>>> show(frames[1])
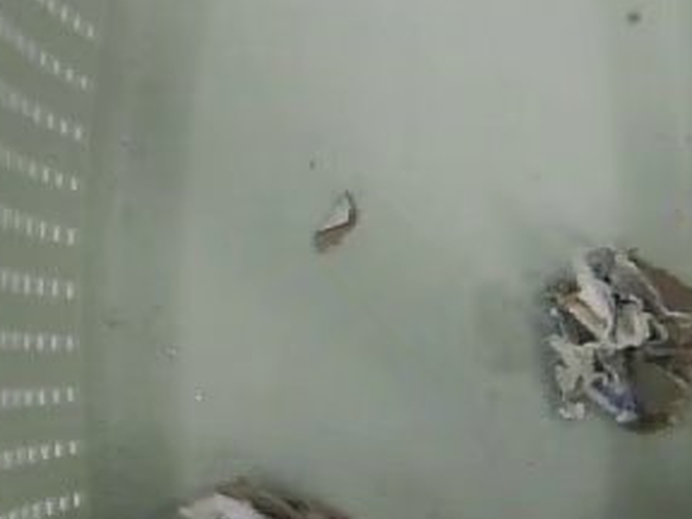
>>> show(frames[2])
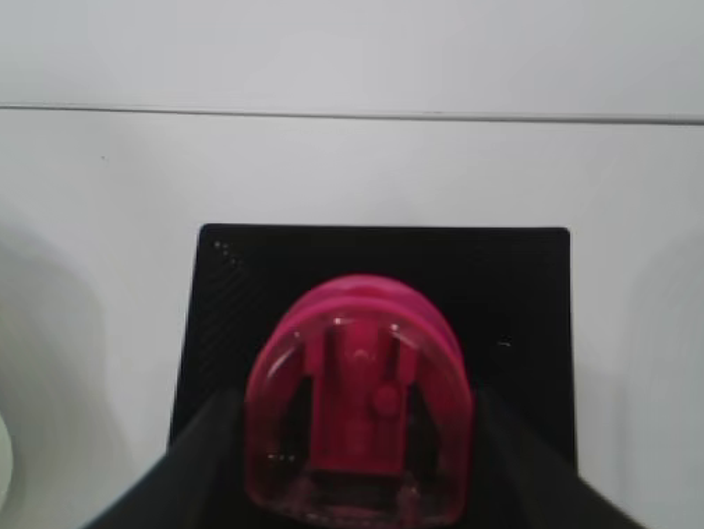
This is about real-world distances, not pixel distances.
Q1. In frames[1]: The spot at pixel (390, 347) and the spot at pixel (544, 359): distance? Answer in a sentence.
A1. The actual distance between the spot at pixel (390, 347) and the spot at pixel (544, 359) is close to 0.032 m.

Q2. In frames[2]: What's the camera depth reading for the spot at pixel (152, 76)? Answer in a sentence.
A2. The depth of the spot at pixel (152, 76) is 0.281 m.

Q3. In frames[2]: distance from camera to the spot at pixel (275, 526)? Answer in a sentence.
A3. The distance from the camera to the spot at pixel (275, 526) is 0.120 m.

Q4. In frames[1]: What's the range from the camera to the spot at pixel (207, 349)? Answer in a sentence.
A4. Seen from the camera, the spot at pixel (207, 349) lies at a depth of 0.246 m.

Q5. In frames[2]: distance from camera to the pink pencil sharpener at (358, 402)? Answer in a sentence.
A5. The distance from the camera to the pink pencil sharpener at (358, 402) is 0.108 m.

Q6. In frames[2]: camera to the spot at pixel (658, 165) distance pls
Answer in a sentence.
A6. The spot at pixel (658, 165) has a depth from the camera of 0.242 m.

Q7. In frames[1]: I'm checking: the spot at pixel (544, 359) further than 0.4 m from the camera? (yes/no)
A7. No

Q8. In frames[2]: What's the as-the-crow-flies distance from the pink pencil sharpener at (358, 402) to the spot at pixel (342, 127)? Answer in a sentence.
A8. In the real scene, the pink pencil sharpener at (358, 402) and the spot at pixel (342, 127) are separated by 0.172 m, point to point.

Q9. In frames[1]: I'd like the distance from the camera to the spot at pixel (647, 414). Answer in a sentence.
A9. The camera is separated from the spot at pixel (647, 414) by 0.237 m.

